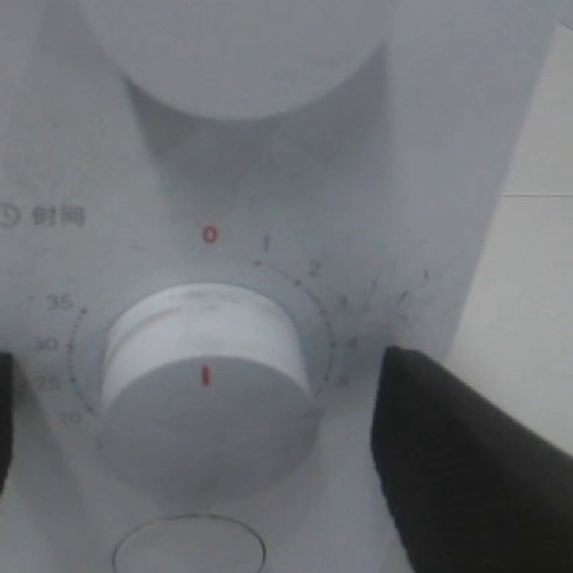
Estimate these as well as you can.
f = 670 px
Input: how far is the hand from the round button at (x=184, y=545) at the finger tips
Output: 2.1 in.
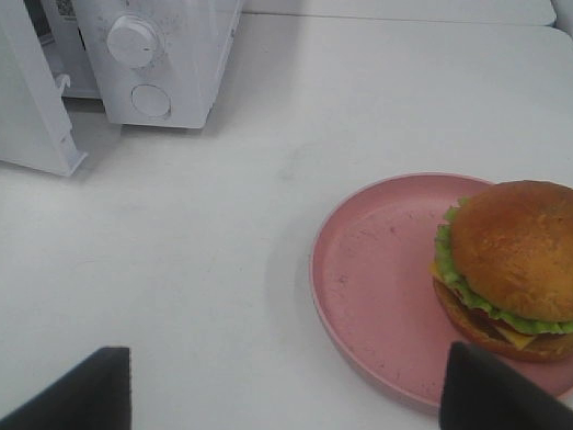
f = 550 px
Input: how far is the hand from the round button at (x=149, y=99) at the finger tips
Output: 16.9 in.
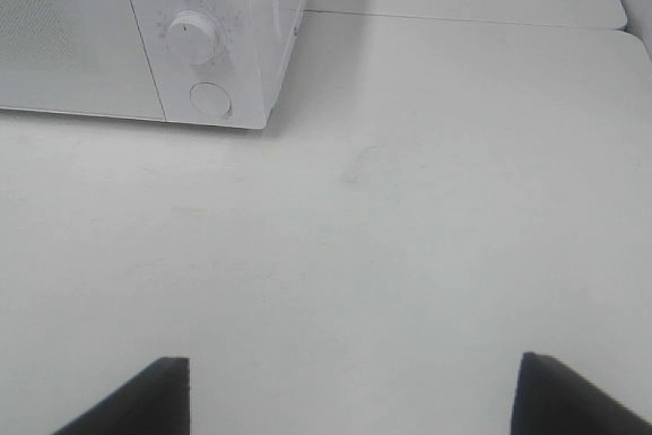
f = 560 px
Input: how far is the hand from the microwave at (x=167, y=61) at the finger tips
Output: 16.6 in.
